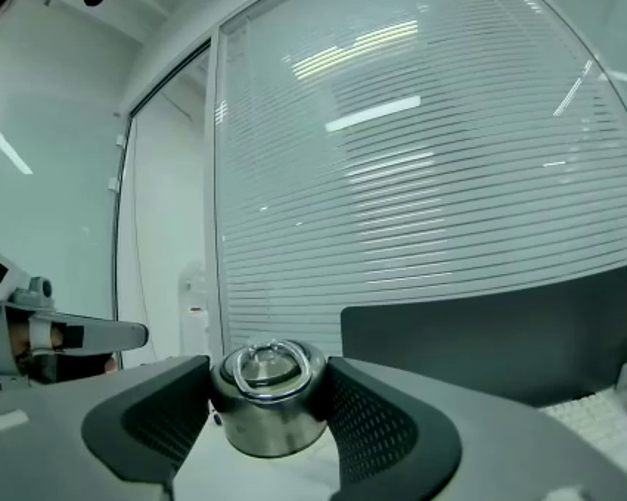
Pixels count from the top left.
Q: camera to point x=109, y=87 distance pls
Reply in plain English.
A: Roughly 38 in from the viewpoint.
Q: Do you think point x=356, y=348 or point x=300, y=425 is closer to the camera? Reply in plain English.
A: point x=300, y=425
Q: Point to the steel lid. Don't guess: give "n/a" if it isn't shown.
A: x=267, y=401
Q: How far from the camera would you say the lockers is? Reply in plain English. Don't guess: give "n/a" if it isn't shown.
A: n/a
